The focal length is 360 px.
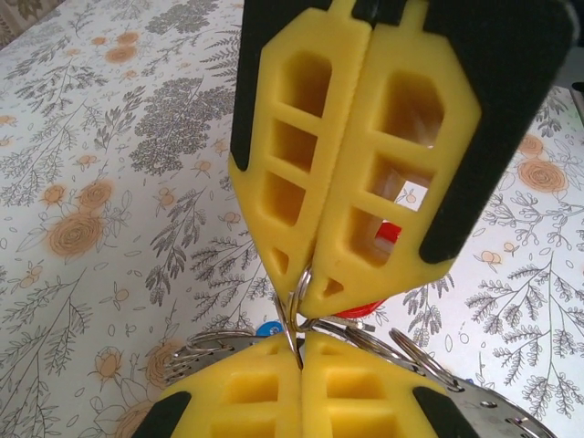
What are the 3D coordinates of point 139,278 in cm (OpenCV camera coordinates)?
(-11.6, 4.4, 26.4)

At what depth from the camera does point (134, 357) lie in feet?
0.756

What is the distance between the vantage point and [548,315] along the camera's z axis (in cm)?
23.6

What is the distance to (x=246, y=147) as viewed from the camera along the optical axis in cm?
7.5

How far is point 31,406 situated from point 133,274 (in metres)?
0.098

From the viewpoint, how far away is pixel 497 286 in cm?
25.0

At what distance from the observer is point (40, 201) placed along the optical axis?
0.313 metres

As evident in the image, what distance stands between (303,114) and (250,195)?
2.2 cm

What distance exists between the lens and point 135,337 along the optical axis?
9.37 inches

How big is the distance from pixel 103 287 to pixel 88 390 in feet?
0.232

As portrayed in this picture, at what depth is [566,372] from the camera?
8.46 inches

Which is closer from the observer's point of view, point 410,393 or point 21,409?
point 410,393

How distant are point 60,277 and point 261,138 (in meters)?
0.267

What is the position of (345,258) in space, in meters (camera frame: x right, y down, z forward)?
(0.010, 0.008, 0.069)

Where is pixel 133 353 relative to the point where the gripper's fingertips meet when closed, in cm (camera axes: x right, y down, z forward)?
(-10.8, 5.4, 13.8)

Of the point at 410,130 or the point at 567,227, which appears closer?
the point at 410,130

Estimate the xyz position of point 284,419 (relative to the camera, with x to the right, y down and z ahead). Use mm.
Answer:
(-2, 32, 56)

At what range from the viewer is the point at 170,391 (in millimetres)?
65

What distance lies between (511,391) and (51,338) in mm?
297

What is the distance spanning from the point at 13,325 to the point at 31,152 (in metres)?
0.188

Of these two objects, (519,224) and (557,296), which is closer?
(557,296)

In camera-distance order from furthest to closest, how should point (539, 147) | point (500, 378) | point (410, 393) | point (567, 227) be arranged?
point (539, 147) > point (567, 227) > point (500, 378) > point (410, 393)

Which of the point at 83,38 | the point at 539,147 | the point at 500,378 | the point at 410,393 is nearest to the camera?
the point at 410,393

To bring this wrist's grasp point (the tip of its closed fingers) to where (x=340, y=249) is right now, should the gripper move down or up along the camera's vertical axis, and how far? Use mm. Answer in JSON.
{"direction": "up", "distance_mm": 28}

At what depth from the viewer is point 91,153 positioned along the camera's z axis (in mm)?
347

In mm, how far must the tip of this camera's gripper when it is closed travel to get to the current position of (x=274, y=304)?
157

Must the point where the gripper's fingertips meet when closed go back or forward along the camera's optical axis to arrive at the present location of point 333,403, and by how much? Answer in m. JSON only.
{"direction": "back", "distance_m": 0.034}
